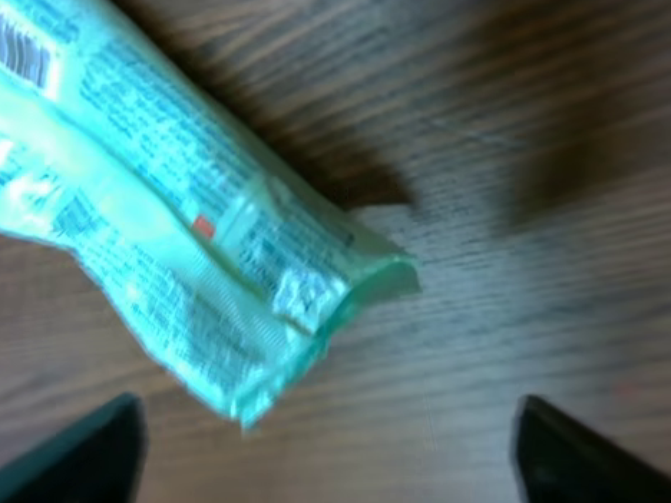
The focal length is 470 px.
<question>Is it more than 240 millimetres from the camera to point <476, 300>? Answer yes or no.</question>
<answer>No</answer>
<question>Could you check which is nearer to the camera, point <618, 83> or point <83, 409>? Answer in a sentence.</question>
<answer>Of point <618, 83> and point <83, 409>, nearest the camera position is point <618, 83>.</answer>
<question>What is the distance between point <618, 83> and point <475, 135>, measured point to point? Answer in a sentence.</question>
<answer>The direct distance between point <618, 83> and point <475, 135> works out to 30 millimetres.</answer>
